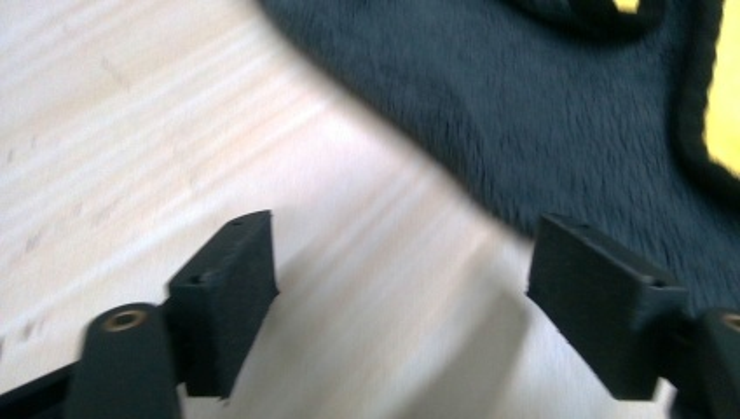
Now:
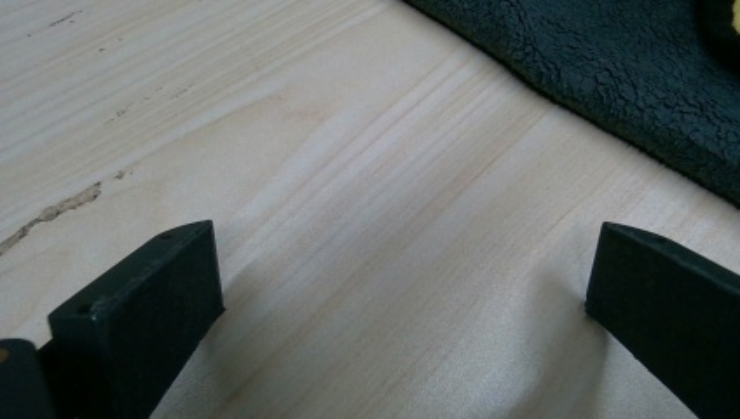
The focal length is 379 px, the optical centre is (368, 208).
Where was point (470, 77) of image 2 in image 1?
[428, 192]
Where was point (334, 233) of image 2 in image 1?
[271, 401]
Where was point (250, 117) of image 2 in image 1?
[183, 247]
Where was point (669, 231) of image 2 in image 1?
hidden
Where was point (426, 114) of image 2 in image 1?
[379, 241]
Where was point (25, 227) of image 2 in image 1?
out of view
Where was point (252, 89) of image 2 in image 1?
[186, 208]
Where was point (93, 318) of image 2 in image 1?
on the gripper
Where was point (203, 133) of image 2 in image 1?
[128, 268]
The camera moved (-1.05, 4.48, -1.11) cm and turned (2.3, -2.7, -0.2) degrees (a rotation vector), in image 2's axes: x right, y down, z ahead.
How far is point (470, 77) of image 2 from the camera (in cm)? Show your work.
Match in image 1: (428, 192)
Lens distortion: small
Corrected for the turn = (428, 192) rotated by (-2.3, 2.7, 0.2) degrees = (446, 207)
Shift in y = 207 - 77 = 130 px
Pixels from centre = 207 - 208 = -1 px
Depth = (focal length * move down - pixels from centre * move ahead) / shift = (379 * 4.48 - (-1) * (-1.11)) / 130 = (1697.92 - 1.11) / 130 = 1696.81 / 130 = 13.1 cm
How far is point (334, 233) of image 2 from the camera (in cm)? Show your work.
Match in image 1: (271, 401)
Lens distortion: small
Corrected for the turn = (271, 401) rotated by (-2.3, 2.7, 0.2) degrees = (287, 418)
Shift in y = 418 - 233 = 185 px
Pixels from centre = 418 - 208 = 210 px
Depth = (focal length * move down - pixels from centre * move ahead) / shift = (379 * 4.48 - 210 * (-1.11)) / 185 = (1697.92 - (-233.1)) / 185 = 1931.02 / 185 = 10.4 cm
